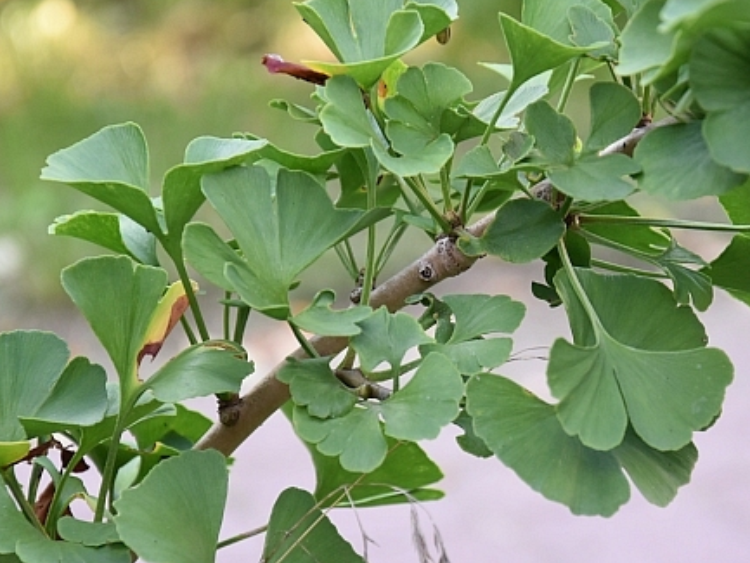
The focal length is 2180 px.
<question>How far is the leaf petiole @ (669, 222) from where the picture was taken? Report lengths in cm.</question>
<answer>69.2</answer>
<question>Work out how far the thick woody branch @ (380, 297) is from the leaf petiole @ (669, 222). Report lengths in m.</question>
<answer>0.100</answer>
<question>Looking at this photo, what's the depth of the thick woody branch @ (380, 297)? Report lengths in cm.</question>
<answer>71.8</answer>
